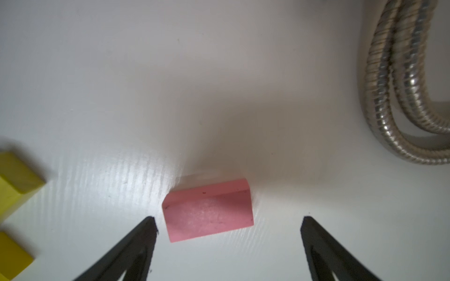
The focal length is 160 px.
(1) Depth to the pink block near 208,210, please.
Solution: 10.6 centimeters
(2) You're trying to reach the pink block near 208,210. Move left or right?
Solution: left
